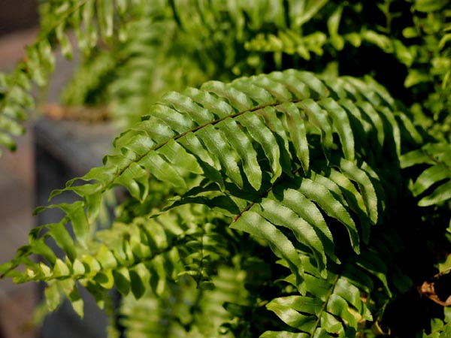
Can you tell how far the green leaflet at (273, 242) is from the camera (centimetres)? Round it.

About 41 cm

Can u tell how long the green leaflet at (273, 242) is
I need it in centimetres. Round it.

About 5 cm

